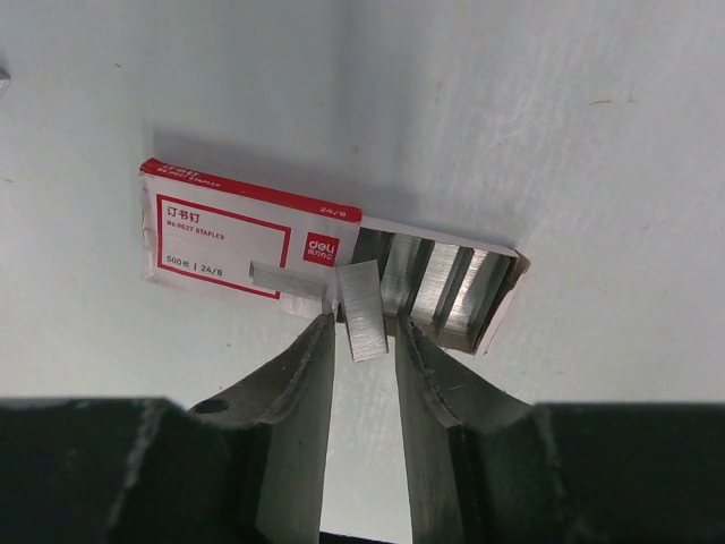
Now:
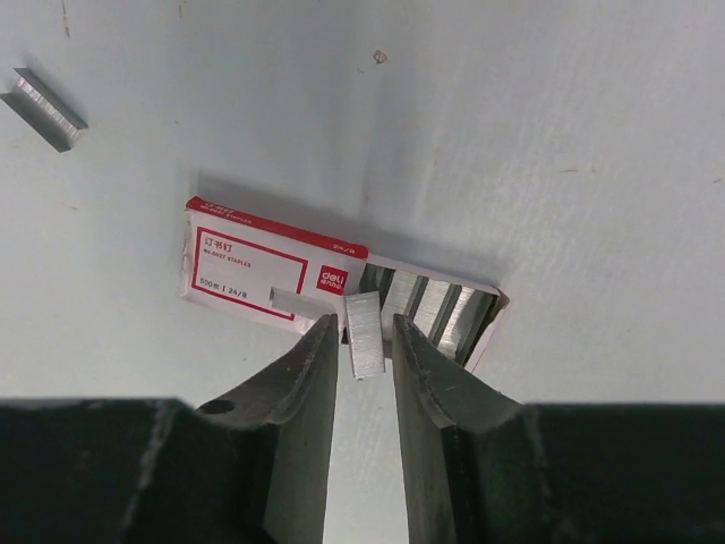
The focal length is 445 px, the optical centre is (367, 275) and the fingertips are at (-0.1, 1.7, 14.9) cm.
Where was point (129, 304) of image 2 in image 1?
[90, 290]
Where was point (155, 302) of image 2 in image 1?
[119, 286]
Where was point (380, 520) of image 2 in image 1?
[388, 506]
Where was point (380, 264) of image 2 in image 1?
[376, 228]
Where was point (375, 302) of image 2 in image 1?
[373, 272]
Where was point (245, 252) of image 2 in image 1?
[216, 221]
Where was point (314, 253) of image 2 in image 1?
[297, 218]
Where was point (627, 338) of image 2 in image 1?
[663, 299]
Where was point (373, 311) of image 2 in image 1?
[371, 283]
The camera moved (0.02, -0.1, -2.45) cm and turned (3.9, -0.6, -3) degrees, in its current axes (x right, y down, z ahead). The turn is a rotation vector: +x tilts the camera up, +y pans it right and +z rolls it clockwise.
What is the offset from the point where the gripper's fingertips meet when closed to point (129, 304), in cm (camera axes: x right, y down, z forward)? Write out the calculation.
In image 1: (90, 290)
Lens distortion: small
Corrected for the turn = (90, 290) rotated by (-3.9, 0.6, 3) degrees = (94, 306)
Shift in x = 94 − 129 = -35 px
Pixels from centre = 94 − 367 = -273 px
Depth = (focal length × move right − pixels from centre × move ahead) / shift = (445 × 0.02 − (-273) × (-2.45)) / (-35) = (8.9 − 668.85) / (-35) = -659.95 / (-35) = 18.9 cm
Right of the camera = (x − centre x) × depth / focal length = (129 − 367) × 18.9 / 445 = -10.1 cm
Down from the camera = (y − centre y) × depth / focal length = (304 − 275) × 18.9 / 445 = 1.2 cm
From the fingertips = (right, down, depth) − fingertips = (-10.1, 1.2, 18.9) − (-0.1, 1.7, 14.9) = (-10.0, -0.5, 4.0) cm
Would closing now pinch that exact spot? no
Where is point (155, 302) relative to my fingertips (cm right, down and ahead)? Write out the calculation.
In image 1: (119, 286)
Lens distortion: small
Corrected for the turn = (119, 286) rotated by (-3.9, 0.6, 3) degrees = (123, 303)
Shift in x = 123 − 155 = -32 px
Pixels from centre = 123 − 367 = -244 px
Depth = (focal length × move right − pixels from centre × move ahead) / shift = (445 × 0.02 − (-244) × (-2.45)) / (-32) = (8.9 − 597.8) / (-32) = -588.9 / (-32) = 18.4 cm
Right of the camera = (x − centre x) × depth / focal length = (155 − 367) × 18.4 / 445 = -8.8 cm
Down from the camera = (y − centre y) × depth / focal length = (302 − 275) × 18.4 / 445 = 1.1 cm
From the fingertips = (right, down, depth) − fingertips = (-8.8, 1.1, 18.4) − (-0.1, 1.7, 14.9) = (-8.7, -0.6, 3.5) cm
Would closing now pinch that exact spot? no
